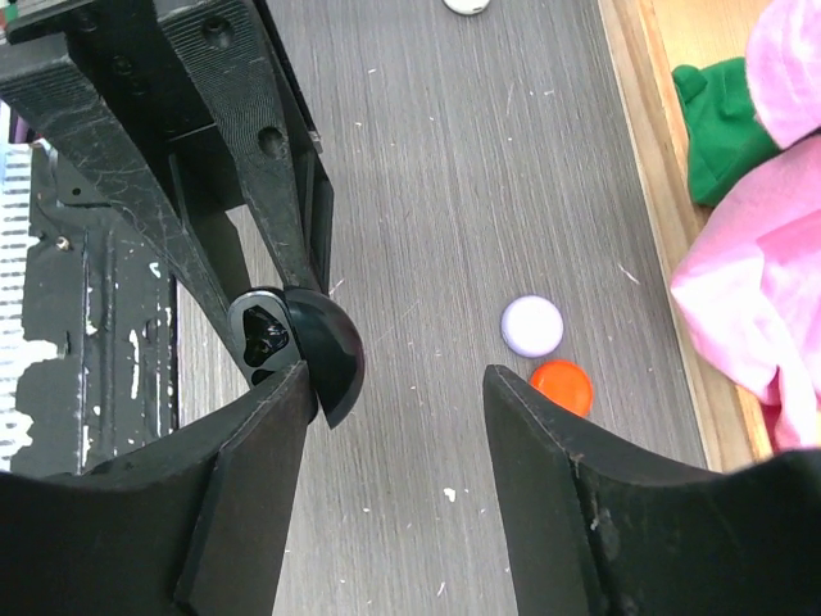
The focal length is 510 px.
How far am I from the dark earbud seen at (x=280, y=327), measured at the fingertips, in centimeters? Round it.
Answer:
Approximately 4 centimetres
